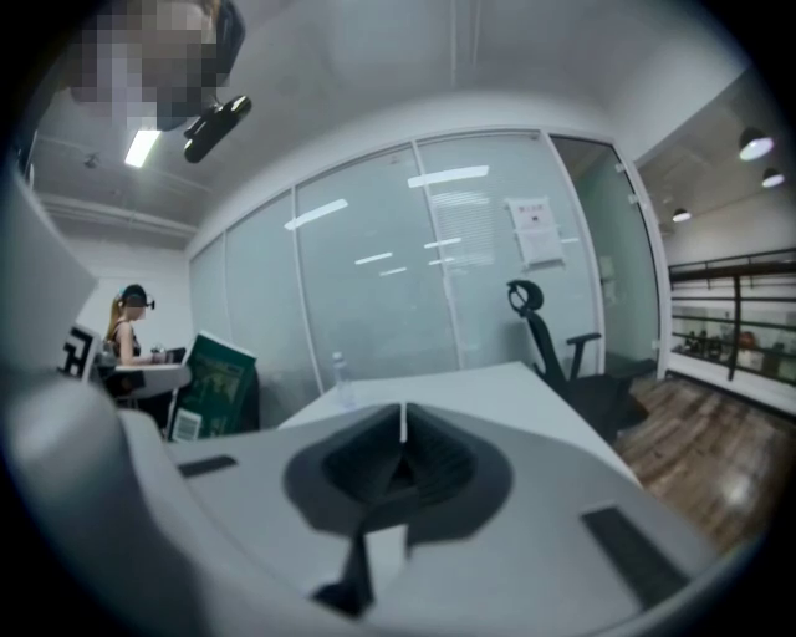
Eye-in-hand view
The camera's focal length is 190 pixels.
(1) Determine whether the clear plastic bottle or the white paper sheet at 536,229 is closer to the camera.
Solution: the clear plastic bottle
